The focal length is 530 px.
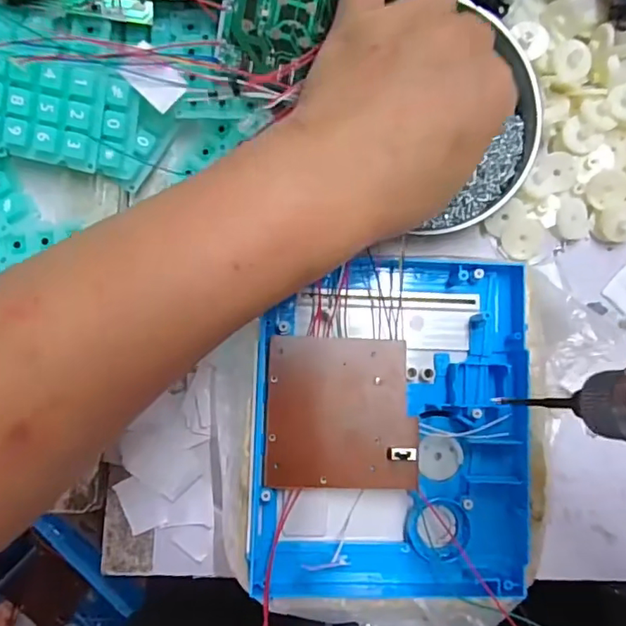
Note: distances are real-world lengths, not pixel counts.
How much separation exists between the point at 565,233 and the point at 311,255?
201 mm

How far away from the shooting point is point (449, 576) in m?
0.258

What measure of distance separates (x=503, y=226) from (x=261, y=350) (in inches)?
6.38

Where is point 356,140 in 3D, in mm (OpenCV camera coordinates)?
(15, -60, 188)

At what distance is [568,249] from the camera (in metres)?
0.319

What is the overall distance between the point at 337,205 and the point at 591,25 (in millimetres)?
242

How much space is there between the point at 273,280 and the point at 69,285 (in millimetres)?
63

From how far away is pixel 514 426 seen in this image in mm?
265

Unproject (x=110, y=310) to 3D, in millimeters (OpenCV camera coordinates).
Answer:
(-62, -1, 161)

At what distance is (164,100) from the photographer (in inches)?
10.58

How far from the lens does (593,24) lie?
0.315 metres

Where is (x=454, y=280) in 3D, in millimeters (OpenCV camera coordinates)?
(73, -16, 274)

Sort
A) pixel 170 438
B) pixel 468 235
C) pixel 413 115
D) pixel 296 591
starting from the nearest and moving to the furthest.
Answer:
pixel 413 115 < pixel 296 591 < pixel 170 438 < pixel 468 235

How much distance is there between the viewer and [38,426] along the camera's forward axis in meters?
0.158

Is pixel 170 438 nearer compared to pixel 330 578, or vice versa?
pixel 330 578

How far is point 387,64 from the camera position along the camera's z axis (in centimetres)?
20.1

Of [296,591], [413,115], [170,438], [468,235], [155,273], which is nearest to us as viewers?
[155,273]

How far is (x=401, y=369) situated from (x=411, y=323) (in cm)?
2.6

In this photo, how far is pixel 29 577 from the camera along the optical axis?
547mm

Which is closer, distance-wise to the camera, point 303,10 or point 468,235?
point 303,10

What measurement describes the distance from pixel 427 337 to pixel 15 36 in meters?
0.243

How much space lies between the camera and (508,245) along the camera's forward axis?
1.021ft

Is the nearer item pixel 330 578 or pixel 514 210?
pixel 330 578
